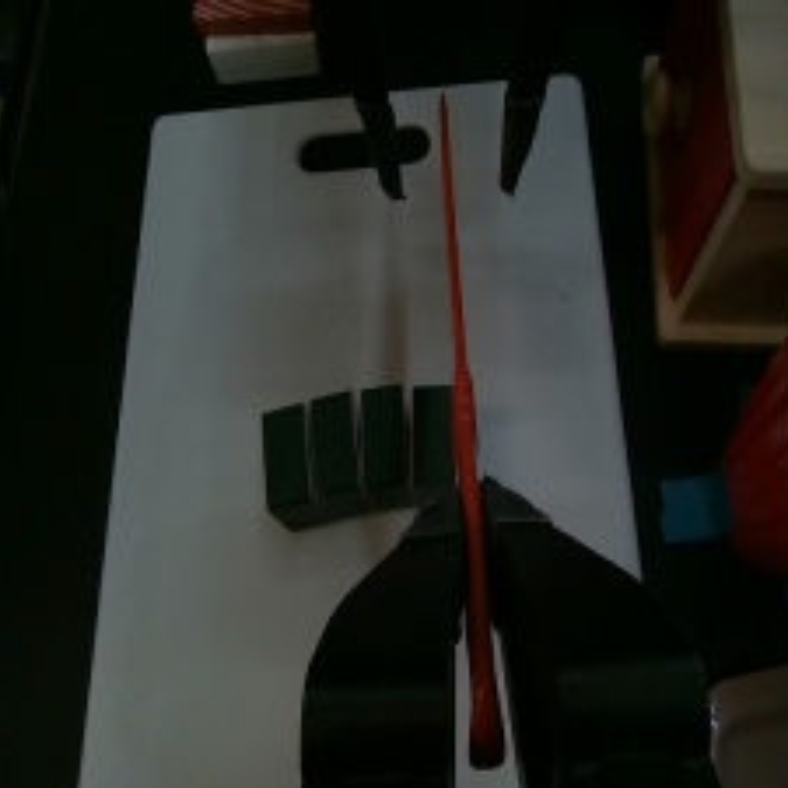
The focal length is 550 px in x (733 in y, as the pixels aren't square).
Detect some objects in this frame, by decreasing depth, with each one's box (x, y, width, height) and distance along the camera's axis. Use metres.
1. green block: [413, 385, 42, 116]; 0.254 m
2. green block: [308, 392, 60, 130]; 0.254 m
3. green block: [361, 385, 52, 123]; 0.253 m
4. green block: [263, 406, 49, 123]; 0.251 m

